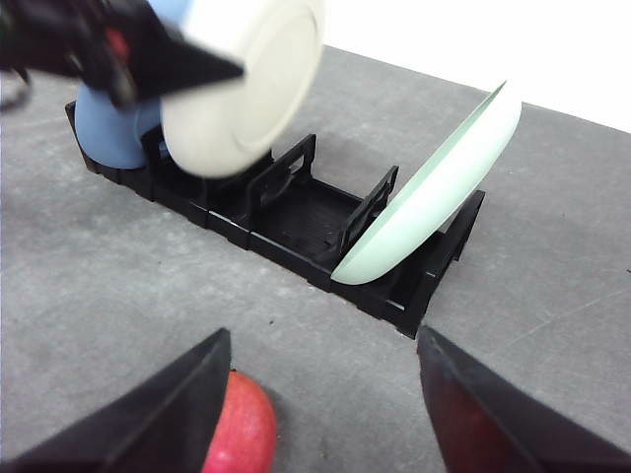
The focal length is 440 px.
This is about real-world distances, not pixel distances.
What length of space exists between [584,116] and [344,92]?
1.138 feet

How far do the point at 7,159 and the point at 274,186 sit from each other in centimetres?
31.6

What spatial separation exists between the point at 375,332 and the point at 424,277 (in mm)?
77

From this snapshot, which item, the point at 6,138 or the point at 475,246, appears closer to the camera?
the point at 475,246

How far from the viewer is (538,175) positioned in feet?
1.78

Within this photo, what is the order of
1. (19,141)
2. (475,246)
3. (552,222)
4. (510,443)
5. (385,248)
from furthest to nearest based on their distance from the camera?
1. (19,141)
2. (552,222)
3. (475,246)
4. (385,248)
5. (510,443)

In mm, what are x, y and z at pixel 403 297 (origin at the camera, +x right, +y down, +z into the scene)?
(66, 51, 368)

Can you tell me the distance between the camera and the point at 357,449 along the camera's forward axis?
0.30 m

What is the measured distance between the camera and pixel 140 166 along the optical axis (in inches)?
17.81

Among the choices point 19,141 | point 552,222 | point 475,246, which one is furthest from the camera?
point 19,141

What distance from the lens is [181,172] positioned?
0.48 metres

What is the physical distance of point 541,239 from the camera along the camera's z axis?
18.16 inches

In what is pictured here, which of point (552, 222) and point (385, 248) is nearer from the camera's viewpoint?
point (385, 248)

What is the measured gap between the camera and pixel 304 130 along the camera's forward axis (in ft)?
1.93

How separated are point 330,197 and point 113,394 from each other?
271 mm

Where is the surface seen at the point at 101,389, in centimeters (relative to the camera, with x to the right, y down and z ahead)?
(-16.0, 11.1, 32.2)

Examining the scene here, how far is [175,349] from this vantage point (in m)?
0.35

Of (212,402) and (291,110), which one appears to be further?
(291,110)

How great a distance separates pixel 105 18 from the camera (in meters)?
0.23

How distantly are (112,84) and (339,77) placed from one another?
49.7cm

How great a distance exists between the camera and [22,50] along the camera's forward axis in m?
0.23

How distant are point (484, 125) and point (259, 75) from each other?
0.15m

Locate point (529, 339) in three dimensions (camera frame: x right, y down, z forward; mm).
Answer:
(172, 87, 374)
